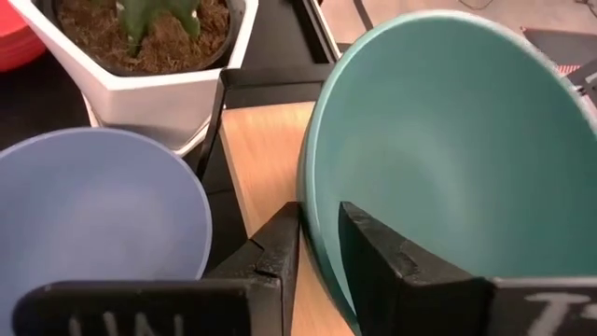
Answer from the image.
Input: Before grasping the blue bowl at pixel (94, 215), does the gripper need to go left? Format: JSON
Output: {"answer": true}
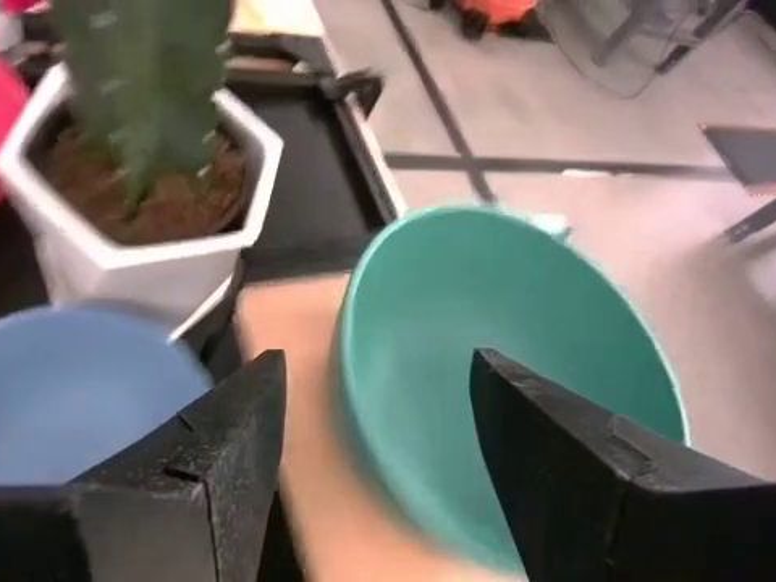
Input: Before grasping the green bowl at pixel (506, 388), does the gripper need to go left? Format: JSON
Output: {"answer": false}
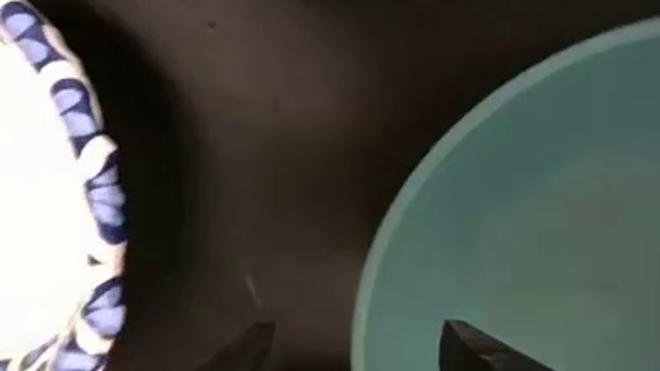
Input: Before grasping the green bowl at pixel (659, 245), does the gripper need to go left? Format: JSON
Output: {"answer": false}
